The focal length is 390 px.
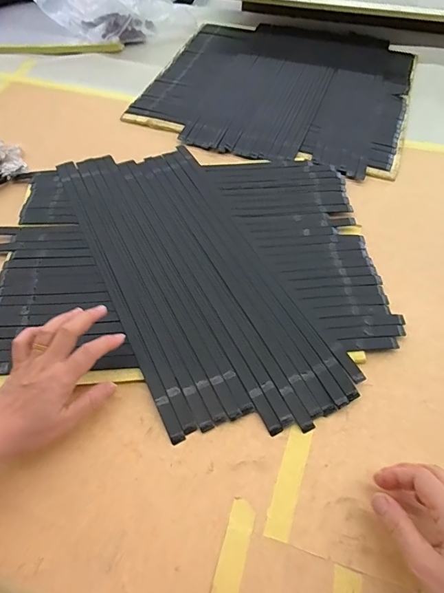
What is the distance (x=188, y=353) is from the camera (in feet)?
1.522

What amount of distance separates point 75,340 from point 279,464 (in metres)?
0.249

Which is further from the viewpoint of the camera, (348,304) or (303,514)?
(348,304)

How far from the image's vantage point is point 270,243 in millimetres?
561

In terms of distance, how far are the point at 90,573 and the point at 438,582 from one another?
0.285 meters

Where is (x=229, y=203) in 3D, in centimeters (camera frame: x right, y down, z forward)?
(1.1, -14.6, 60.7)

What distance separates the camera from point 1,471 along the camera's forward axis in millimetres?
388

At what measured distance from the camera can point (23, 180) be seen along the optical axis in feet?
2.140

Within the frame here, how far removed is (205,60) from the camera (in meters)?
0.879

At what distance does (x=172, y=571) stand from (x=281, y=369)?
22.3 cm

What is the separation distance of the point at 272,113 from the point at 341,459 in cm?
63.1

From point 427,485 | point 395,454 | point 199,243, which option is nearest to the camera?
point 427,485

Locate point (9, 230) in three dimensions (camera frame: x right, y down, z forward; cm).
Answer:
(-32.0, -9.9, 58.4)

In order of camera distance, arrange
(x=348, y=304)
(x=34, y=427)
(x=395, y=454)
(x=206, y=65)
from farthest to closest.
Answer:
(x=206, y=65), (x=348, y=304), (x=395, y=454), (x=34, y=427)

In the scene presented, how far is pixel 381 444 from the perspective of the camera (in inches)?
16.34

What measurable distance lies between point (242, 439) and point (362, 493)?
0.423 ft

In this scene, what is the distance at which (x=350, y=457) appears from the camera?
0.404 meters

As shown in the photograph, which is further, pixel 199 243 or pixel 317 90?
pixel 317 90

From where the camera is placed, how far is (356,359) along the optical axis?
1.516 ft

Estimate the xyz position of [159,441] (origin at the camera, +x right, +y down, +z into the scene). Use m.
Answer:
(-0.067, 0.155, 0.414)

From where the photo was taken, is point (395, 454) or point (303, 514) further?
point (395, 454)

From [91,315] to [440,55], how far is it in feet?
3.173

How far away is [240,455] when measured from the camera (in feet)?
1.331
